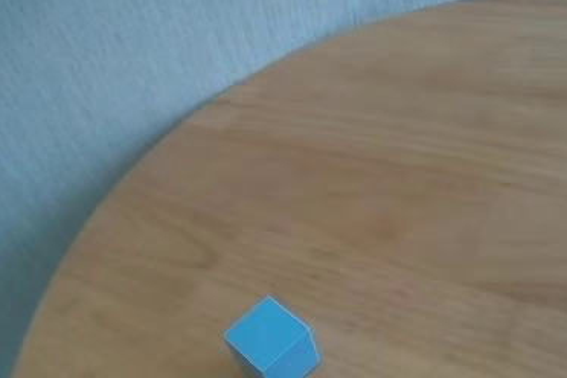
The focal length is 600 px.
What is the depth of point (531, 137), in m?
0.366
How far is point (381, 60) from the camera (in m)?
0.452
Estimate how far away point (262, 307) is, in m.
0.288
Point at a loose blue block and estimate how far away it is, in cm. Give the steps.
Position in the image: (272, 343)
Opposite edges: (247, 311), (304, 377)
Size in pixels = √((304 - 247)² + (377 - 311)²) = 87 px
Real size ≈ 4.2 cm
Depth = focal length · real size / size in pixels = 600 · 4.2 / 87 = 29.0 cm
